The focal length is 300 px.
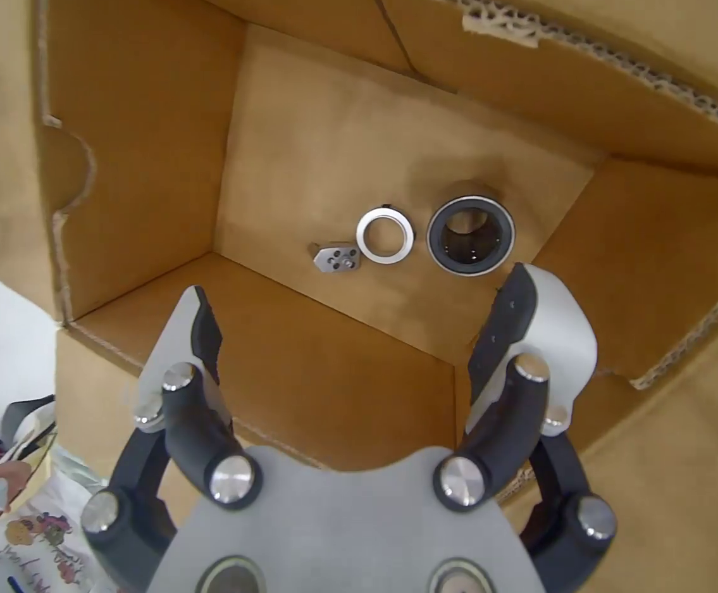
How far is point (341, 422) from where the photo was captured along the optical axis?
0.716 feet

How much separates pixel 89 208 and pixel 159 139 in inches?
2.68

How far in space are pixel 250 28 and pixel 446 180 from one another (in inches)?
8.02

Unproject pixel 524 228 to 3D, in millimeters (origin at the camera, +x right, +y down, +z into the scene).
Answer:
(131, -54, 234)

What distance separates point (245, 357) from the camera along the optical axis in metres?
0.235

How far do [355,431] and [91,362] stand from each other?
19.1 centimetres

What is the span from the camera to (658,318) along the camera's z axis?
4.56 inches

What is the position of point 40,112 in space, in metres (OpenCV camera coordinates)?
(-0.165, -0.094, 0.134)

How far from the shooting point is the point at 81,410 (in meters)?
0.221

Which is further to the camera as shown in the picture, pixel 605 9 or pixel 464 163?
pixel 464 163

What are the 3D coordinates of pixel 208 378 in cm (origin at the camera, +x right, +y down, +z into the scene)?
(-4.4, 2.4, 8.7)

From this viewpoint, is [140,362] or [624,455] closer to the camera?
[624,455]

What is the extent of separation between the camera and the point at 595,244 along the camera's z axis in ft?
0.575

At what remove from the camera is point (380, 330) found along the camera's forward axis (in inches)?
12.47

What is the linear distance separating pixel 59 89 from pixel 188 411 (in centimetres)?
18.6

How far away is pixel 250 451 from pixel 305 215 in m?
0.246

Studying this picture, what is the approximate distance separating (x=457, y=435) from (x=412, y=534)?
211 millimetres

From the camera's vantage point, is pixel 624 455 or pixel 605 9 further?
pixel 624 455

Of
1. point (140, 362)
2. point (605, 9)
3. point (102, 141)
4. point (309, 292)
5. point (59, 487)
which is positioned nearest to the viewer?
point (605, 9)

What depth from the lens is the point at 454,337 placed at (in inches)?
11.65

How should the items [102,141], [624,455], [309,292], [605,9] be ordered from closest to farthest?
[605,9] < [624,455] < [102,141] < [309,292]

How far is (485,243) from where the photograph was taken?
7.92 inches

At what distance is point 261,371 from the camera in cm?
23.1
